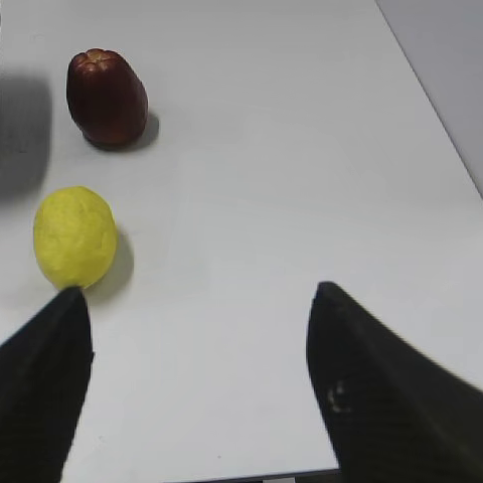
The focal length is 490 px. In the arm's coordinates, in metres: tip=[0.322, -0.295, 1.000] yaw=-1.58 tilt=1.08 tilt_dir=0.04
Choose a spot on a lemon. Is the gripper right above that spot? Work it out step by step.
Lemon: at (74, 226)
Spot straight below the gripper: (233, 474)
Gap right in the image ~ -0.085 m
Gap up in the image ~ 0.125 m
Image right, in the arm's axes = (cos(yaw), sin(yaw)) = (cos(-1.58), sin(-1.58)) = (-0.009, -1.000)
Image up, in the arm's axes = (-sin(yaw), cos(yaw)) = (1.000, -0.009)
Move = gap right * image right + gap up * image up = -0.085 * (-0.009, -1.000) + 0.125 * (1.000, -0.009) = (0.126, 0.084) m
Goal = tip + move = (0.322, -0.295) + (0.126, 0.084) = (0.448, -0.211) m
Distance to move = sqrt(0.126**2 + 0.084**2) = 0.151 m
Lined up (within 0.02 m)? 0.151 >= 0.02, so no
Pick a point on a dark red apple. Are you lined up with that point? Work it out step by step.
Dark red apple: at (106, 91)
Spot straight below the gripper: (233, 474)
Gap right in the image ~ -0.080 m
Gap up in the image ~ 0.254 m
Image right, in the arm's axes = (cos(yaw), sin(yaw)) = (cos(-1.58), sin(-1.58)) = (-0.009, -1.000)
Image up, in the arm's axes = (-sin(yaw), cos(yaw)) = (1.000, -0.009)
Move = gap right * image right + gap up * image up = -0.080 * (-0.009, -1.000) + 0.254 * (1.000, -0.009) = (0.255, 0.078) m
Goal = tip + move = (0.322, -0.295) + (0.255, 0.078) = (0.577, -0.217) m
Distance to move = sqrt(0.255**2 + 0.078**2) = 0.267 m
Lined up (within 0.02 m)? 0.267 >= 0.02, so no
